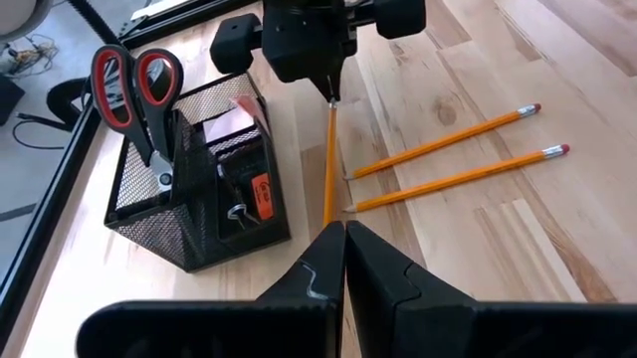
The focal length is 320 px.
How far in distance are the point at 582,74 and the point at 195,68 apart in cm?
50.6

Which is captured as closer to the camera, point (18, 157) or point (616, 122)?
point (616, 122)

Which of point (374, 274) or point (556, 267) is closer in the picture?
point (374, 274)

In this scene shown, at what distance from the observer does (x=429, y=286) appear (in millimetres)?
63

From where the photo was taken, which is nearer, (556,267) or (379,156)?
(556,267)

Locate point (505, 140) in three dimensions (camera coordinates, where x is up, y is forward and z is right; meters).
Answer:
(0.037, 0.285, 0.164)

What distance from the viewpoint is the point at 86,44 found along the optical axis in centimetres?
318.3

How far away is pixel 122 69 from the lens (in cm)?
26.3

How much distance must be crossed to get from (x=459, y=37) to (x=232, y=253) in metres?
0.35

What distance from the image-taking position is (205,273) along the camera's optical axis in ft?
0.98

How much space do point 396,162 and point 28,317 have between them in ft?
1.33

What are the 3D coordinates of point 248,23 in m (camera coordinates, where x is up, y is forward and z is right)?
(0.154, 0.311, -0.070)

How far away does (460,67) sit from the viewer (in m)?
0.35

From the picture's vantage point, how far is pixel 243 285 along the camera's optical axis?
11.02 inches

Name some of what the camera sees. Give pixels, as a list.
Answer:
- black mesh organizer (199, 199)

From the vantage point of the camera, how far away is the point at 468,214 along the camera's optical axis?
25.8cm

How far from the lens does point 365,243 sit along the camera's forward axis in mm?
86

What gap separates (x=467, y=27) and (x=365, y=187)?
24.9 cm
